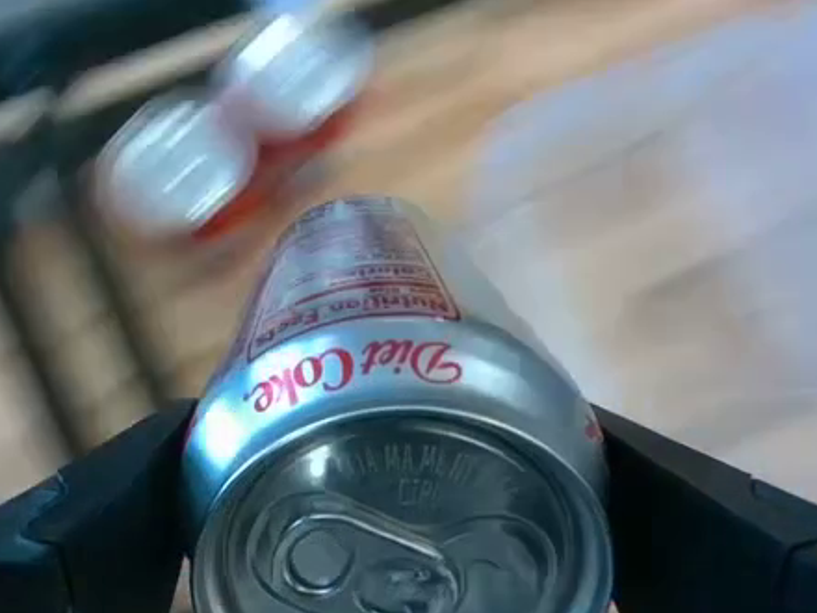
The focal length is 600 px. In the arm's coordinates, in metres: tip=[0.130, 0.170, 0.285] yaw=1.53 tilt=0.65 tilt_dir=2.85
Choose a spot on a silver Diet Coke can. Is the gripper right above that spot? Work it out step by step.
Silver Diet Coke can: at (372, 448)
Where the gripper would land: (385, 426)
Offset right in the picture: about -0.011 m
Offset up in the picture: about -0.006 m
Picture right, in the arm's axes = (cos(yaw), sin(yaw)) = (cos(1.53), sin(1.53)) = (0.041, 0.999)
Picture up, in the arm's axes = (-sin(yaw), cos(yaw)) = (-0.999, 0.041)
Move = offset right * picture right + offset up * picture up = -0.011 * (0.041, 0.999) + (-0.006) * (-0.999, 0.041) = (0.006, -0.011) m
New position = tip + move = (0.130, 0.170) + (0.006, -0.011) = (0.136, 0.159) m
Length of the move = sqrt(0.006^2 + (-0.011)^2) = 0.013 m
Lined up (within 0.02 m)? 0.013 < 0.02, so yes
